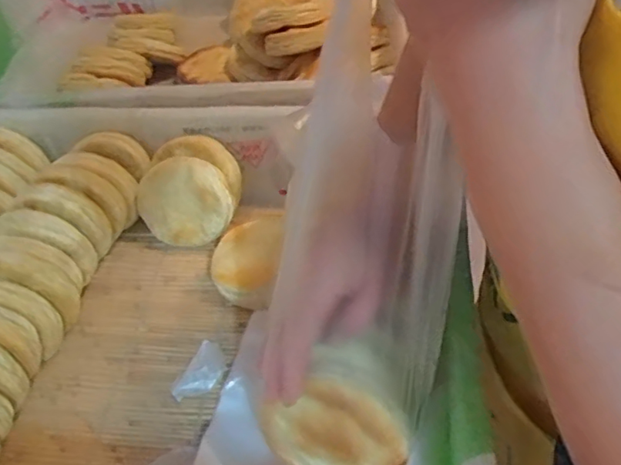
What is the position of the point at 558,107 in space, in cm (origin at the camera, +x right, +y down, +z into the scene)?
(7.8, -3.9, 17.1)

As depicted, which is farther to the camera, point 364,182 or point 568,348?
point 364,182

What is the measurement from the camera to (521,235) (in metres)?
0.18

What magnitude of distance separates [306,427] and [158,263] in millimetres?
264

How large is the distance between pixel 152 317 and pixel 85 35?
2.083ft

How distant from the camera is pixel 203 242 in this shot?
1.814ft

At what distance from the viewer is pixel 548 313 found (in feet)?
0.57

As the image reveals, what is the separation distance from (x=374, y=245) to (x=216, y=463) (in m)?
0.21

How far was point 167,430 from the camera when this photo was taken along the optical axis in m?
0.44

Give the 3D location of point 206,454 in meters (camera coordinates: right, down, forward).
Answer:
(-0.075, 0.161, 0.395)

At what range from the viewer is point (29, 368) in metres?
0.44

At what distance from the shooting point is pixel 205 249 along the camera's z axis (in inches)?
21.87

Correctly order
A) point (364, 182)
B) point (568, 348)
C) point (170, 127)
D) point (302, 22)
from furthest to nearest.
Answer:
point (302, 22), point (170, 127), point (364, 182), point (568, 348)

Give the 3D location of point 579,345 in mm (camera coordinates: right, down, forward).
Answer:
(82, 34, 167)

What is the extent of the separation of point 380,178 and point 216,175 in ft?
0.93

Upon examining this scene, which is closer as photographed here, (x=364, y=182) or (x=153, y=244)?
(x=364, y=182)

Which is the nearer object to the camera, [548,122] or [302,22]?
[548,122]

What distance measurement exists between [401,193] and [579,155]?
12.1 centimetres

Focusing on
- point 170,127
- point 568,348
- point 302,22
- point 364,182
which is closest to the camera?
point 568,348

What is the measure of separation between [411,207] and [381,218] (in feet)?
0.05

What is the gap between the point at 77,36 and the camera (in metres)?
0.92

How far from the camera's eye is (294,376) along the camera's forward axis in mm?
350

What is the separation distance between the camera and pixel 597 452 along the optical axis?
0.16 meters
